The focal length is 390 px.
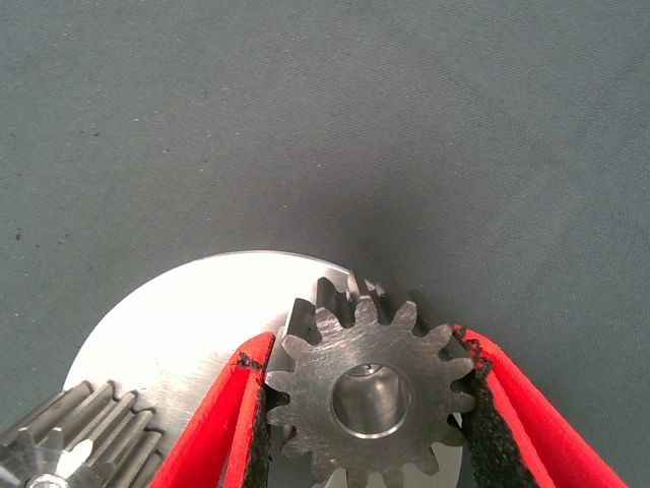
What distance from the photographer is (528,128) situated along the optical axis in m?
0.13

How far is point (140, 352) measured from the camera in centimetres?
12.2

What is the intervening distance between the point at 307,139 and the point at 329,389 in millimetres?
77

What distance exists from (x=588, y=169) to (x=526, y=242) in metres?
0.03

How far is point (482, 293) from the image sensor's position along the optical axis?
133 millimetres

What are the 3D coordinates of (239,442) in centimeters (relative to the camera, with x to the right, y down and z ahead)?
(-1.5, 3.4, 6.4)

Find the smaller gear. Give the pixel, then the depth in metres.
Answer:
(371, 407), 0.080 metres

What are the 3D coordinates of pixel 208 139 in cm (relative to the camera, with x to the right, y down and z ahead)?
(-3.8, -3.1, 12.1)

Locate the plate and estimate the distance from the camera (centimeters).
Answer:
(173, 324), 12.1 centimeters

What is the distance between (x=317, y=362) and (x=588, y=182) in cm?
11.3

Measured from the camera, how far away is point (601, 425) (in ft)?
0.47

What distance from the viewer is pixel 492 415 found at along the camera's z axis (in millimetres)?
71

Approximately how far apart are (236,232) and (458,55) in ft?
0.29

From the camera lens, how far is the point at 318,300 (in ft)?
0.28

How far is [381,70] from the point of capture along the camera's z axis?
12.1 cm

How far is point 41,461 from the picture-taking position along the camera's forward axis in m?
0.10
